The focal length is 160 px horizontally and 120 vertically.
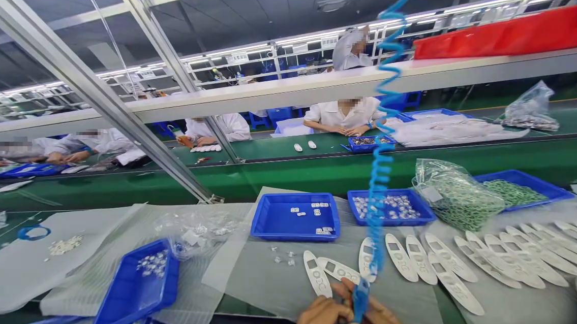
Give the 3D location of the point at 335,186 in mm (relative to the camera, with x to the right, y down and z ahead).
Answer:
(334, 230, 1147)

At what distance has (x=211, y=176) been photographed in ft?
5.071

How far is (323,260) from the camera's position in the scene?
1.385 ft

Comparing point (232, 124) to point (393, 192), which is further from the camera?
point (232, 124)

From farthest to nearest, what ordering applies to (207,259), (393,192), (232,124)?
(232,124) → (393,192) → (207,259)

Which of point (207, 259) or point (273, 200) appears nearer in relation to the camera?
point (207, 259)

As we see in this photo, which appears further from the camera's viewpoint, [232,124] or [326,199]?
[232,124]

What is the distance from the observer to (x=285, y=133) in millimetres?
1763

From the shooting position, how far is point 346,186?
1.161 m

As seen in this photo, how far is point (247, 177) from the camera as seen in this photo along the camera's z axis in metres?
1.038

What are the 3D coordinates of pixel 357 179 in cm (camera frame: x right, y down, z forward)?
(52.9, 18.2, 122.8)

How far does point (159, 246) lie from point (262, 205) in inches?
13.91

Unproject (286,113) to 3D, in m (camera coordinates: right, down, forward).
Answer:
(-0.037, -1.296, 3.199)

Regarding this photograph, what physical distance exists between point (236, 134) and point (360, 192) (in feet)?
3.426

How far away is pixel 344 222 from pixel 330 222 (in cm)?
4.6

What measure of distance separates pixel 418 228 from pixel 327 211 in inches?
10.00

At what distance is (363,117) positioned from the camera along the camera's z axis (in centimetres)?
109.6

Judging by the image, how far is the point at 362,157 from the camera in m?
1.450

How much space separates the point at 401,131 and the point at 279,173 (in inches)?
33.69

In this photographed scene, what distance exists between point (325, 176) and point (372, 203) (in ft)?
2.261

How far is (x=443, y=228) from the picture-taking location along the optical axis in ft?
1.500

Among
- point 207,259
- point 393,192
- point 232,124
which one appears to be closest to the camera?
point 207,259

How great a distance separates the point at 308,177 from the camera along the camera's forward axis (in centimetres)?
120.3
